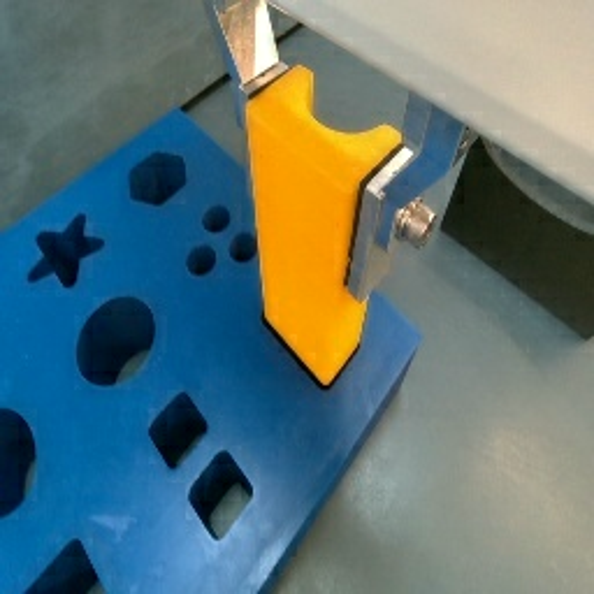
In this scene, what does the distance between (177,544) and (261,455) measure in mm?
46

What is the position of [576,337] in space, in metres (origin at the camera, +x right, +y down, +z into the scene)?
(0.203, 0.020, 0.255)

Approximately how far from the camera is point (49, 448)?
0.175 meters

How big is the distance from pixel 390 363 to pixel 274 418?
65mm

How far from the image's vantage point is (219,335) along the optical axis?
201mm

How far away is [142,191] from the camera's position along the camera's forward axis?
0.273m

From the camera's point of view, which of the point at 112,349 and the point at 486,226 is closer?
the point at 112,349

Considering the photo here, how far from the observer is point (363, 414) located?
182 mm

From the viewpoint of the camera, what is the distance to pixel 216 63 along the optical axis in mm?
377

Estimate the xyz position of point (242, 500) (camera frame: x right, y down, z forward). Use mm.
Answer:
(-27, 87, 209)

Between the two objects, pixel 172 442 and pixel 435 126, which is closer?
pixel 435 126

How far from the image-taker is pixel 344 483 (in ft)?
0.704

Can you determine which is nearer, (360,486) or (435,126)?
(435,126)

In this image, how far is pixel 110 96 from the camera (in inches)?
12.72

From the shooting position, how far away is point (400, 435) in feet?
0.743

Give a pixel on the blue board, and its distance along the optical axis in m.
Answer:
(117, 442), 0.176 m

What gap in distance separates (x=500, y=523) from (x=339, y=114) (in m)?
0.290

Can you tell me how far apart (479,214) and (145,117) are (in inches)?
11.74
